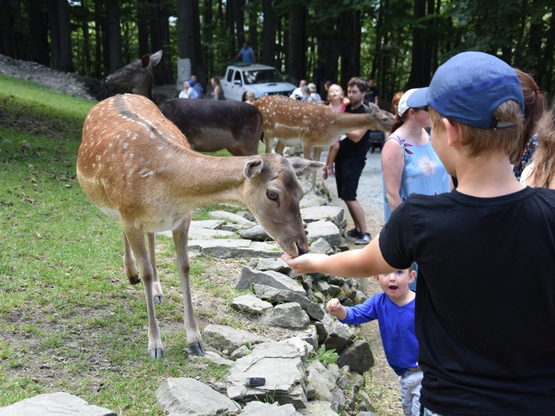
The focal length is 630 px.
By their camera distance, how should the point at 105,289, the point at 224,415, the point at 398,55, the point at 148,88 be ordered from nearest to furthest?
the point at 224,415, the point at 105,289, the point at 148,88, the point at 398,55

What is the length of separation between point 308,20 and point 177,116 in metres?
21.9

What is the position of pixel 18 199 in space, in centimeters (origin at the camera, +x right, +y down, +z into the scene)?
(-322, -10, 794)

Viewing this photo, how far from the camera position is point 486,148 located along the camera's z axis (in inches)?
73.4

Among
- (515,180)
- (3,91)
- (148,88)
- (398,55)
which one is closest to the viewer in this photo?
(515,180)

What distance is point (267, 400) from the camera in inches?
150

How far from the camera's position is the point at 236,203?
4354 mm

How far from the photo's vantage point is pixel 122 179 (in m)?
4.62

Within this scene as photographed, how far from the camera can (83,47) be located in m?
46.7

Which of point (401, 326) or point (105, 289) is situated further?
point (105, 289)

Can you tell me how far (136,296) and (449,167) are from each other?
4.01 metres

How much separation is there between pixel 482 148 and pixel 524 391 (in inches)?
28.2

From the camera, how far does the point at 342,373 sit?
518cm

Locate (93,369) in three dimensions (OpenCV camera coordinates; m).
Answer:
(-1.20, 1.05, 4.14)

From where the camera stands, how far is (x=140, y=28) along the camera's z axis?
112 ft

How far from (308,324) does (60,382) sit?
2.14 meters

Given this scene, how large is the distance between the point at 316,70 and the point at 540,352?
27.4 m

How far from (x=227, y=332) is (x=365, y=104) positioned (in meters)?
8.65

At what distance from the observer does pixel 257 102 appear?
12.9 m

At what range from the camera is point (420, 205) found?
6.13 ft

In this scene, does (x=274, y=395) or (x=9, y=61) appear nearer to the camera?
(x=274, y=395)

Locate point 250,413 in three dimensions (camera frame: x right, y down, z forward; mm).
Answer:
(-148, 1126, 3472)

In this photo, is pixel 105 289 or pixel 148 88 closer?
pixel 105 289
